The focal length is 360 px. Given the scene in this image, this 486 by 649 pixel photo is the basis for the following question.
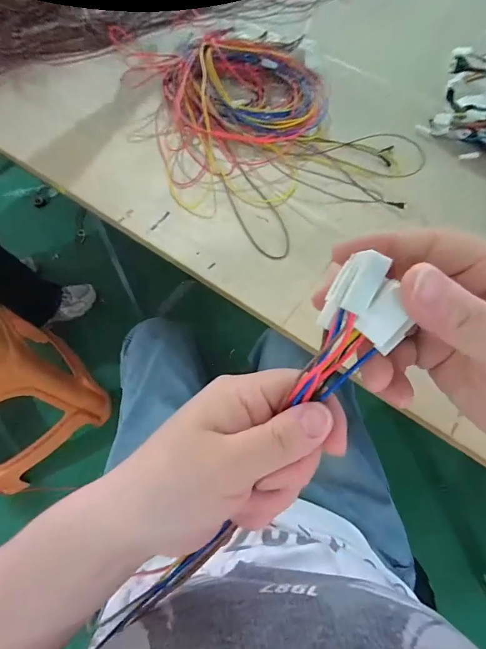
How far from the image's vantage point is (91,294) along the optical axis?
115.9 cm

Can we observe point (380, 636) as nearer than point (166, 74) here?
Yes

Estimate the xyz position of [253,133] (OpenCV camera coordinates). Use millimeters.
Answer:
(15, -282, 526)

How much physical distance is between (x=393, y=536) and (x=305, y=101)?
62.7cm

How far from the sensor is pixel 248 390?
0.547 feet

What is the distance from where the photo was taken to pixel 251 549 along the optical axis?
29.1 cm

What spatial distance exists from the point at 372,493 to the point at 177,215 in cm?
42.2

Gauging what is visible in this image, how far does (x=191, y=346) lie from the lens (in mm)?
565

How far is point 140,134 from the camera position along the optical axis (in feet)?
1.774

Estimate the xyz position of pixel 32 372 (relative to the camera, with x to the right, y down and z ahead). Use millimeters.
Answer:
(-437, 99, 739)

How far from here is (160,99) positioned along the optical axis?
0.567 metres

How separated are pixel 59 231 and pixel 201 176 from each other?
117.0cm

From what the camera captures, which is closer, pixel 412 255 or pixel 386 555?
pixel 412 255

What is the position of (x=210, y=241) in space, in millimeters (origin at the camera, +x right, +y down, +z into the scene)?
(-42, -107, 458)

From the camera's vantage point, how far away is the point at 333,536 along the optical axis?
1.124ft

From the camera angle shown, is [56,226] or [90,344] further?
[56,226]

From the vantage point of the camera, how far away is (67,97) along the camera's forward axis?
0.564m

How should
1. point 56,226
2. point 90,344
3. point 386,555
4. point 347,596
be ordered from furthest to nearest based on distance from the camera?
point 56,226 > point 90,344 > point 386,555 > point 347,596

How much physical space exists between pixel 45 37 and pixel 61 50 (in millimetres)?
31

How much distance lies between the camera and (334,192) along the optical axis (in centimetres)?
49.1

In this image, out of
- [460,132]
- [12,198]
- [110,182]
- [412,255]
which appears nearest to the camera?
[412,255]

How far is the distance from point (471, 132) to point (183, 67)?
1.471ft

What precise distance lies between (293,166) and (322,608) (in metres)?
0.493
